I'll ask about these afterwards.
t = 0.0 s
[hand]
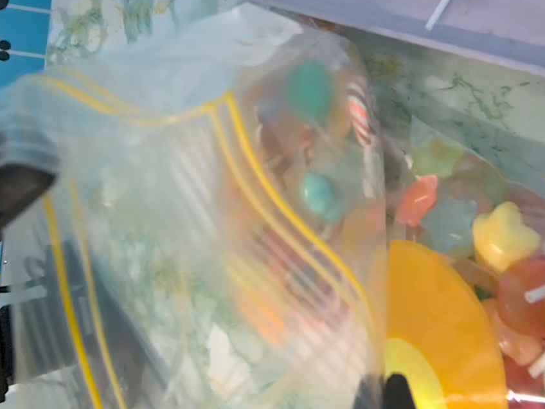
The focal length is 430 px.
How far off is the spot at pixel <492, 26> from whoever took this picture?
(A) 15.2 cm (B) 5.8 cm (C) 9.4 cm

A

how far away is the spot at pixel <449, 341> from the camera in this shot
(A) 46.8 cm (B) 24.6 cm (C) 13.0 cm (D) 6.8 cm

C

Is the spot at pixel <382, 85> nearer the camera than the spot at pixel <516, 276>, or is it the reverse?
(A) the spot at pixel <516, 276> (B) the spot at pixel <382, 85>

A

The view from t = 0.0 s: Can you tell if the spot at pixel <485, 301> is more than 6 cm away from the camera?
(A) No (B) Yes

B

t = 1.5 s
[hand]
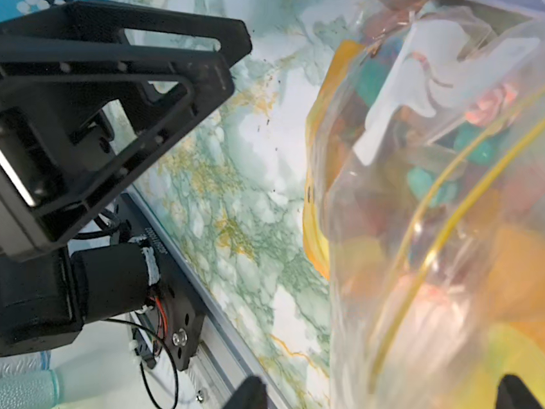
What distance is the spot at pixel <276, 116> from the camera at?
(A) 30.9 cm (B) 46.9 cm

A

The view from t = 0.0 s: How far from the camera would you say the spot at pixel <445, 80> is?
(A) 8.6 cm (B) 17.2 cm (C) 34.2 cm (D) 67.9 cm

B

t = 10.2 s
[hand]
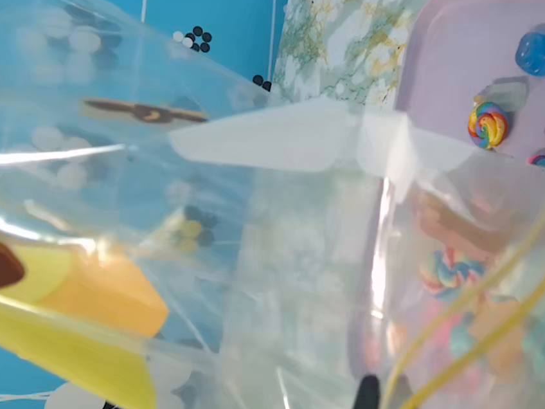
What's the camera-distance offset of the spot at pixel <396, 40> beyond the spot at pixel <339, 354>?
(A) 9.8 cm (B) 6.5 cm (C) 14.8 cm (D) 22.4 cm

D

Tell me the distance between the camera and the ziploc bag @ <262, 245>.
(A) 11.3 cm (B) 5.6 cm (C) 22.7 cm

A

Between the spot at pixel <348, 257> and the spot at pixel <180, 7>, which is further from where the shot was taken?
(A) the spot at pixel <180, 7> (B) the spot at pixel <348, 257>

A

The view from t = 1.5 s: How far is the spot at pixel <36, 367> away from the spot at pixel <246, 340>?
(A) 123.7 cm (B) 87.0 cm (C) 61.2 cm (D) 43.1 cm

C

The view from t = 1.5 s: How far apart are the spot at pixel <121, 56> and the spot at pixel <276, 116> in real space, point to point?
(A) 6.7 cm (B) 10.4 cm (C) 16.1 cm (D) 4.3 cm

C

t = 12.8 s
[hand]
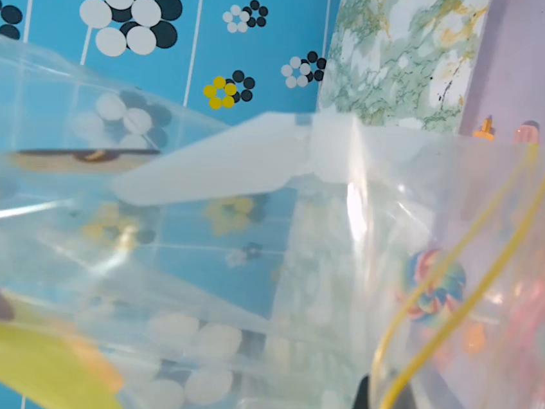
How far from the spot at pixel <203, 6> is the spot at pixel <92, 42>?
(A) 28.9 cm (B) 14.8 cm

B

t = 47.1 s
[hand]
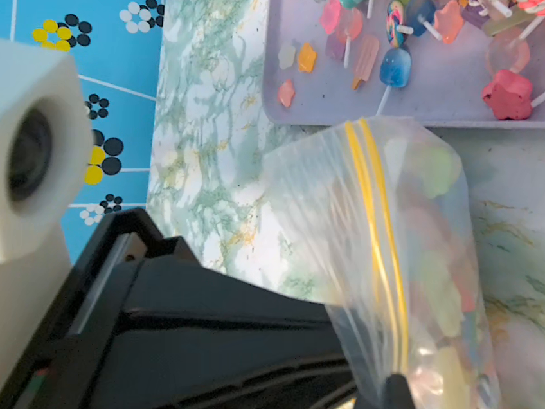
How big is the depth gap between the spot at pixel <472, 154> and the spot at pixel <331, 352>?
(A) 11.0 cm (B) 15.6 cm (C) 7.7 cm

C

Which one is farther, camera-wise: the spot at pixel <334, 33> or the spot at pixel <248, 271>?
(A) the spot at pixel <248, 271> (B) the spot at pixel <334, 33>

A

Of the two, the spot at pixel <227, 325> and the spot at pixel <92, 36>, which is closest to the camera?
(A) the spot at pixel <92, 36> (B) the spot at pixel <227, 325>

B

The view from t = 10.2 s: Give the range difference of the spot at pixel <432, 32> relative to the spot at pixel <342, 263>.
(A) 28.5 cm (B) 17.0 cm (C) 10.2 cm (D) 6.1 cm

B

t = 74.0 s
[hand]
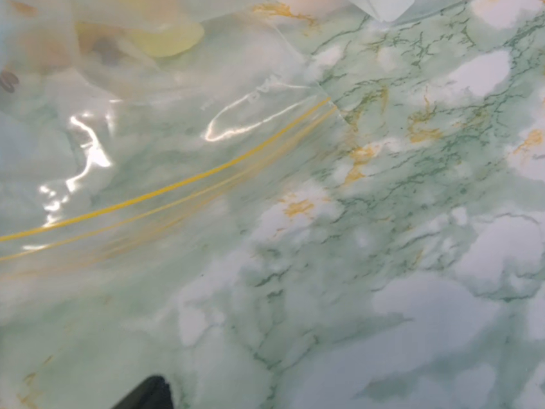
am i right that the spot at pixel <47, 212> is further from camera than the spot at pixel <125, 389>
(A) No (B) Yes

B

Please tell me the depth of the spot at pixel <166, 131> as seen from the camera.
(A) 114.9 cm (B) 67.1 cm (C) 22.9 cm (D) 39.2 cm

C

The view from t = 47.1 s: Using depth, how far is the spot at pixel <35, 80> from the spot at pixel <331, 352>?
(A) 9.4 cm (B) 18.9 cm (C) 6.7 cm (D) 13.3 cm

A

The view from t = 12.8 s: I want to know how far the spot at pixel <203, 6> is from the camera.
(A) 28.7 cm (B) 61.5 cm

B

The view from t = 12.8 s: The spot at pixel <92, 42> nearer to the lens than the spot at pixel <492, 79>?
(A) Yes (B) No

B

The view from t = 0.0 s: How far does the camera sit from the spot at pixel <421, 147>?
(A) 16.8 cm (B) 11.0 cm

A

